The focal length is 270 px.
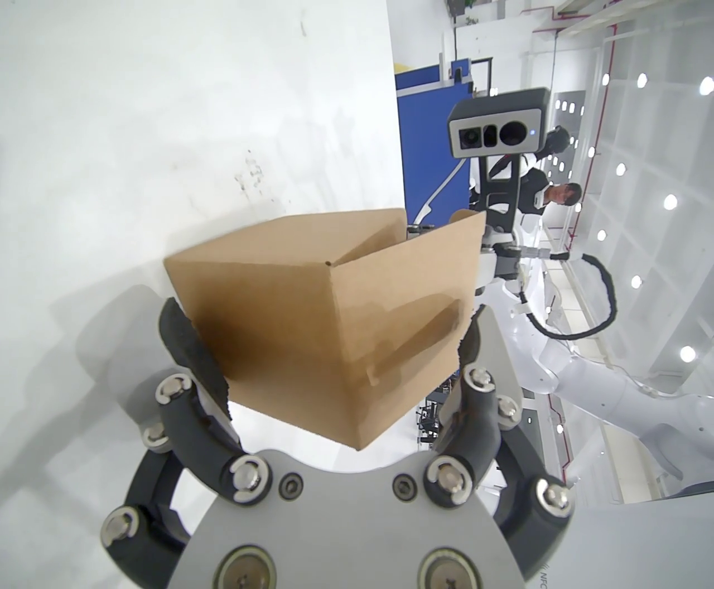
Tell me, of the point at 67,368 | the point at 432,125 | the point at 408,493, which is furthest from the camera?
the point at 432,125

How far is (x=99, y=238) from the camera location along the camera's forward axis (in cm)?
8.7

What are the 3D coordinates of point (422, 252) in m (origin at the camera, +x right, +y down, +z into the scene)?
(0.028, -0.018, 0.101)

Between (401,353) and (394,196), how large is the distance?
0.411 metres

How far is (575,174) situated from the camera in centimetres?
607.8

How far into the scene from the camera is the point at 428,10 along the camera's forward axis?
3856mm

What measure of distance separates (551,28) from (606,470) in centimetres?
877.7

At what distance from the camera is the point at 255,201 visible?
158 mm

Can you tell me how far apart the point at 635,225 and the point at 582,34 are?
164.23 inches

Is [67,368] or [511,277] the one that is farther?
[511,277]

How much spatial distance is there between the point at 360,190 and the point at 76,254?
0.277 m

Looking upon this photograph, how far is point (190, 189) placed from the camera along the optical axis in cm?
11.8

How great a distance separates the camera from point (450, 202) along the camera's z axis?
1.001 metres

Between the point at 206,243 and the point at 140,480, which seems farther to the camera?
the point at 206,243

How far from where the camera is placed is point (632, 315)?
5.000 meters

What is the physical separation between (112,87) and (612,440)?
7024 millimetres

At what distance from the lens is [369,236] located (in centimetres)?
9.7

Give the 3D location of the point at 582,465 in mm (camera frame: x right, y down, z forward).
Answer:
(4509, 3158, 4763)

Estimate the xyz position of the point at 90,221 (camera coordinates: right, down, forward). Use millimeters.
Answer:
(-86, -27, 84)

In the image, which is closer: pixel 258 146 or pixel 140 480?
pixel 140 480

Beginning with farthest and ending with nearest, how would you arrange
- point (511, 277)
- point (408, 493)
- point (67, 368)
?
point (511, 277)
point (67, 368)
point (408, 493)

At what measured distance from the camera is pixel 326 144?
231 mm

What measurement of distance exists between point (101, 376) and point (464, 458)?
0.119 meters
